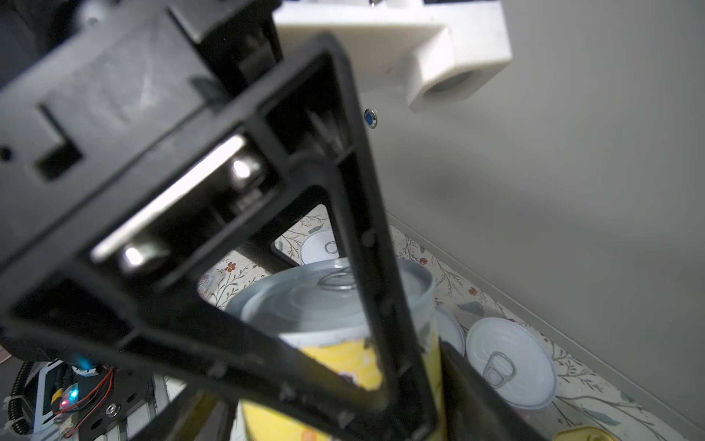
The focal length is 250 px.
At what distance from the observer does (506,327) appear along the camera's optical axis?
0.253 m

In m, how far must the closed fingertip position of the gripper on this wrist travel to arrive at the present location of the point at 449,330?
0.209

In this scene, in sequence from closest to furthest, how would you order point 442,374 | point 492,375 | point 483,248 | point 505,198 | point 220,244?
1. point 220,244
2. point 442,374
3. point 492,375
4. point 505,198
5. point 483,248

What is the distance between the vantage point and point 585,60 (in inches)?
6.84

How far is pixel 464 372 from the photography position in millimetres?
70

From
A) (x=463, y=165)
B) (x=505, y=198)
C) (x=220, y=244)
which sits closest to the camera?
(x=220, y=244)

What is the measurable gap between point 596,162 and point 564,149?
0.022 metres

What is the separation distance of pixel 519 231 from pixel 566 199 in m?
0.058

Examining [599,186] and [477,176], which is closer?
[599,186]

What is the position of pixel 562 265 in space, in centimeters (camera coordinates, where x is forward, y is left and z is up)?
(24.8, -22.4, -4.8)

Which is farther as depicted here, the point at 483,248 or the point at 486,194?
the point at 483,248

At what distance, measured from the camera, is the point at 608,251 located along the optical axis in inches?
8.34

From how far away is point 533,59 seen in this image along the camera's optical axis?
196 millimetres

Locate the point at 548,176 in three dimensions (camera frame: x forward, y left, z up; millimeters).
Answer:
(223, -189, 32)

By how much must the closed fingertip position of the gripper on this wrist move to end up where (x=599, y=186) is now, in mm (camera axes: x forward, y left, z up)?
(104, -209, 71)

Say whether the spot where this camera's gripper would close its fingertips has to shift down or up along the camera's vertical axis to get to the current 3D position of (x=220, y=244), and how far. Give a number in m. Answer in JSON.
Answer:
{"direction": "up", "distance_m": 0.045}

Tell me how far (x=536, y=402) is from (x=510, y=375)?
0.074 ft

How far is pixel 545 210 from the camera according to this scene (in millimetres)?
237

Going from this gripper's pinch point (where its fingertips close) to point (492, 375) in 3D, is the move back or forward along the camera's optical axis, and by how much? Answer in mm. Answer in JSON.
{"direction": "forward", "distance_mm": 131}

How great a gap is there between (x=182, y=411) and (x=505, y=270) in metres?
0.344

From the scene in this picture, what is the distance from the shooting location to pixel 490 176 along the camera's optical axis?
0.267 meters

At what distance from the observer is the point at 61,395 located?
0.296 metres

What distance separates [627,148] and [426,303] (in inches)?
8.58

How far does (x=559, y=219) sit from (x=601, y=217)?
28 millimetres

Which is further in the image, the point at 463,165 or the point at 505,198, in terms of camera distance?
the point at 463,165

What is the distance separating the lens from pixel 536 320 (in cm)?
30.0

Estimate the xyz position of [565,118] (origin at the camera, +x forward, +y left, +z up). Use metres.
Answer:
(0.196, -0.180, 0.071)
